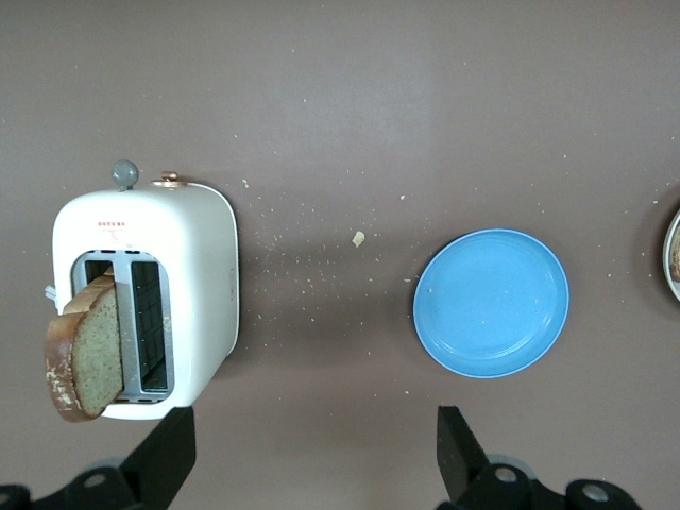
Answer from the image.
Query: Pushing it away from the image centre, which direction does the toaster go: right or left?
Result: left
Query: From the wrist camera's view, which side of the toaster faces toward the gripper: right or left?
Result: right
